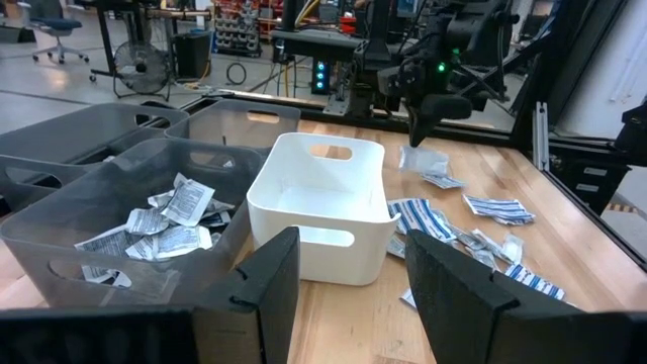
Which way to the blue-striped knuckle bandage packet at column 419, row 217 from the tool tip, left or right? Right.
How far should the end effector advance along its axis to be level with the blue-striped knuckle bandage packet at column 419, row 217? Approximately 0.277 m.
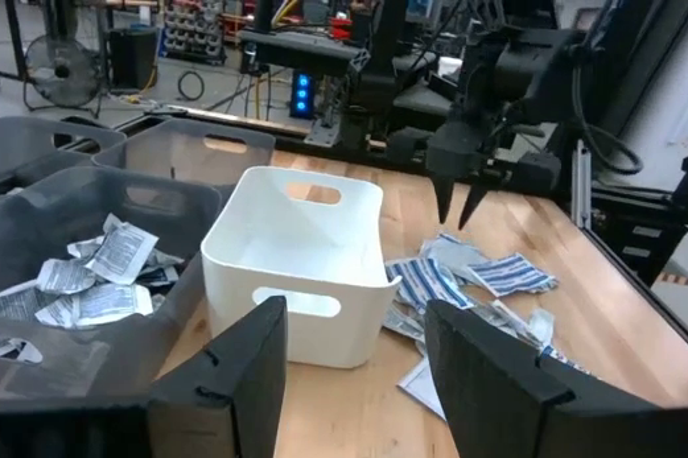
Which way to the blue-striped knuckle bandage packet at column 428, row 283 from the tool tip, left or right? Right.
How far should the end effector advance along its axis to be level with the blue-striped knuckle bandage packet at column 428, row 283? Approximately 0.279 m.
